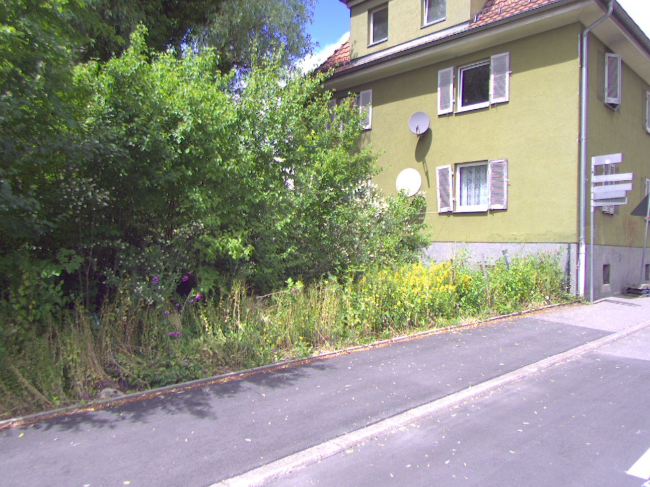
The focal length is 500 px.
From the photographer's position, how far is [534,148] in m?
13.5

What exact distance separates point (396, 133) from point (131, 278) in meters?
12.1

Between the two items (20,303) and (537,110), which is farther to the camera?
(537,110)

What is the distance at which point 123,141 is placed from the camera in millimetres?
5495

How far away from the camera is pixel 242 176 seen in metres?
7.15

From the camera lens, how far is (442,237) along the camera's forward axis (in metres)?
15.1

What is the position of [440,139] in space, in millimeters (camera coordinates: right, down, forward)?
(3304, -2944, 15148)

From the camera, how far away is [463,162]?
14.8 meters

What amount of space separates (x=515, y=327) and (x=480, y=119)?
736cm

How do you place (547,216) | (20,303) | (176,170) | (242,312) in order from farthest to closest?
1. (547,216)
2. (242,312)
3. (176,170)
4. (20,303)

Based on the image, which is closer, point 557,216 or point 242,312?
point 242,312

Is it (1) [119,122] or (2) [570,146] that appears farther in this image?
(2) [570,146]

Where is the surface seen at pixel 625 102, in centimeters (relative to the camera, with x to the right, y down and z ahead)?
(835, -383, 1530)

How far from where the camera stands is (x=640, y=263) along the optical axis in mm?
16690

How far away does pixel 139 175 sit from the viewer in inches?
227

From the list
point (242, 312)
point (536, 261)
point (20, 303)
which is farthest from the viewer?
point (536, 261)

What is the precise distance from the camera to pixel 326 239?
8.78 metres

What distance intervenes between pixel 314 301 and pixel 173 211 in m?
2.41

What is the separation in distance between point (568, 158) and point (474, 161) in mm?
2410

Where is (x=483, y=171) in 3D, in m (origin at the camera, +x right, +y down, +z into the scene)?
(4.33, -1.93, 14.67)

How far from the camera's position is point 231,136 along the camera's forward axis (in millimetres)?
6354

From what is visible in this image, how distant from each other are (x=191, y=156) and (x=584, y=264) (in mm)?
10365

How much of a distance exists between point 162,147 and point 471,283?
6.49m
